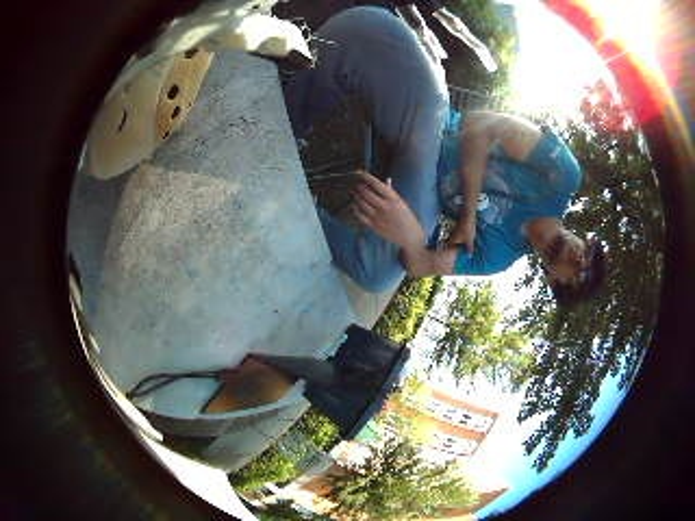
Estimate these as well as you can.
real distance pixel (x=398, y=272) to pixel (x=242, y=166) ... 0.465 m.
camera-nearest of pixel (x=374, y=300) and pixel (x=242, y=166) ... Pixel (x=242, y=166).
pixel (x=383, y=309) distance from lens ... 3.520 m.
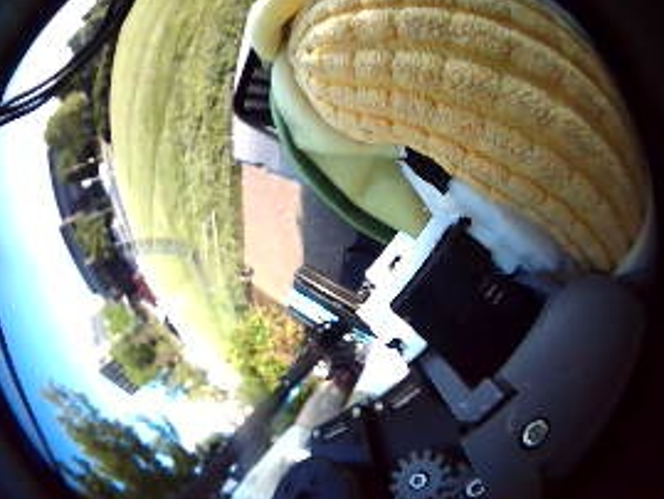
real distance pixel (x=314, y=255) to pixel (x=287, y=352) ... 1.153 m.
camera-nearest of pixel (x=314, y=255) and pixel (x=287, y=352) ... Pixel (x=314, y=255).
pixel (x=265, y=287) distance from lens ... 1.971 m.
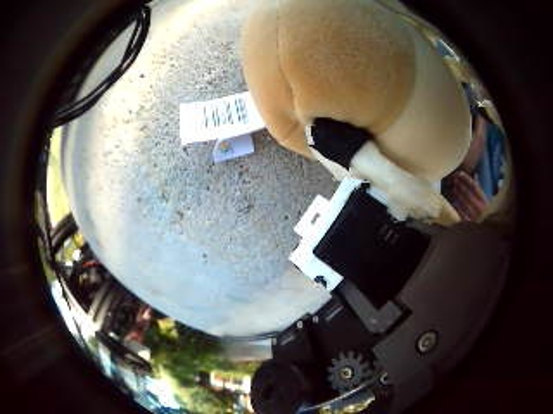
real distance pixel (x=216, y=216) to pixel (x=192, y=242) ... 0.035 m.
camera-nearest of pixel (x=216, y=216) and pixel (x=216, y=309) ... Pixel (x=216, y=216).
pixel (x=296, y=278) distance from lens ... 0.126 m.
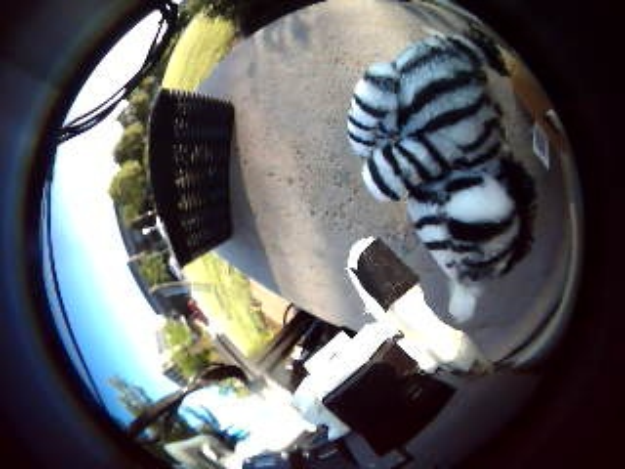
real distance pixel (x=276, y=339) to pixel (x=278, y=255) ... 0.247 m.
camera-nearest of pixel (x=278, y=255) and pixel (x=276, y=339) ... Pixel (x=278, y=255).
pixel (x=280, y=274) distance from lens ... 0.301 m.
